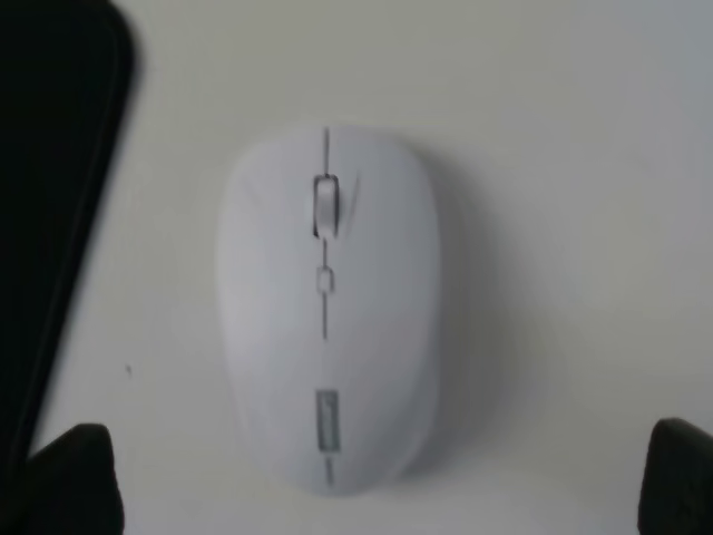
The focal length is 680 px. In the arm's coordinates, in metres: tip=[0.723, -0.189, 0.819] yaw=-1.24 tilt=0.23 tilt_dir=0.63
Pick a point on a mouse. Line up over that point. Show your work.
Mouse: pixel (348, 378)
Where the gripper would land: (376, 332)
Error right in the picture ~ -0.008 m
Error up in the picture ~ -0.013 m
Picture right, in the arm's axes = (cos(yaw), sin(yaw)) = (cos(-1.24), sin(-1.24)) = (0.325, -0.946)
Picture up, in the arm's axes = (-sin(yaw), cos(yaw)) = (0.946, 0.325)
Move = error right * picture right + error up * picture up = -0.008 * (0.325, -0.946) + (-0.013) * (0.946, 0.325) = (-0.015, 0.003) m
Target = tip + move = (0.723, -0.189) + (-0.015, 0.003) = (0.708, -0.186) m
Distance to move = sqrt((-0.015)**2 + 0.003**2) = 0.015 m
Already lined up (within 0.02 m)? 0.015 < 0.02, so yes
